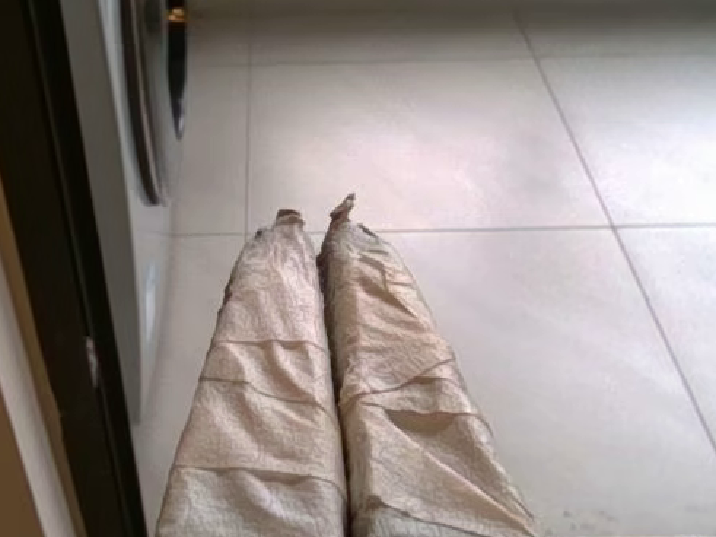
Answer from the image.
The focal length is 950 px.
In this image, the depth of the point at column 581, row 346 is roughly 143.1 cm.
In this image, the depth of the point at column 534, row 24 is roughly 219.3 cm.
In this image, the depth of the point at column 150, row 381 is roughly 126.7 cm.
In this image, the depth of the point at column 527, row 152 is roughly 182.1 cm.
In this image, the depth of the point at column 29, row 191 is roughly 62.1 cm.
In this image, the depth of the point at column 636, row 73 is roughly 204.7 cm.
